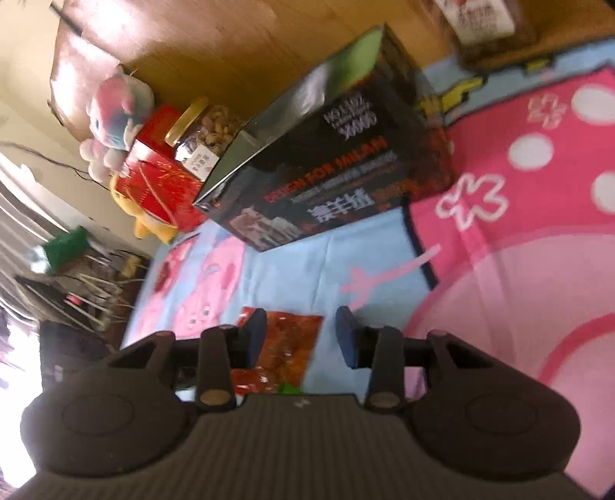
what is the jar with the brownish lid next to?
it's next to a red box, near the end of the black box.
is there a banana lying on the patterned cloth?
no, there's no banana on the cloth.
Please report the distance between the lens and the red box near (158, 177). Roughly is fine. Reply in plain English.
It's roughly 441 mm from the lens.
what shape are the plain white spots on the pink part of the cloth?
they're round dots.
